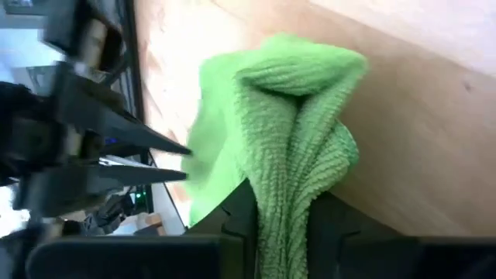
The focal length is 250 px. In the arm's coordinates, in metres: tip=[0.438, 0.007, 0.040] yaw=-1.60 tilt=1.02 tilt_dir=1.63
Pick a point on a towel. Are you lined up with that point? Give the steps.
Towel: at (291, 193)
Spot straight below the gripper: (345, 157)
Offset right in the image: about 0.021 m (as if seen from straight overhead; perspective puts the point's pixel left of the landing spot)
Offset up in the image: about 0.012 m (as if seen from straight overhead; perspective puts the point's pixel below the landing spot)
Image right, in the arm's axes = (cos(yaw), sin(yaw)) = (cos(-1.60), sin(-1.60)) = (-0.029, -1.000)
Image up, in the arm's axes = (-sin(yaw), cos(yaw)) = (1.000, -0.029)
Move = offset right * image right + offset up * image up = 0.021 * (-0.029, -1.000) + 0.012 * (1.000, -0.029) = (0.011, -0.021) m
Target = tip + move = (0.438, 0.007) + (0.011, -0.021) = (0.449, -0.014) m
Distance to move = sqrt(0.011^2 + (-0.021)^2) = 0.024 m
Lined up (within 0.02 m)? 0.024 >= 0.02, so no
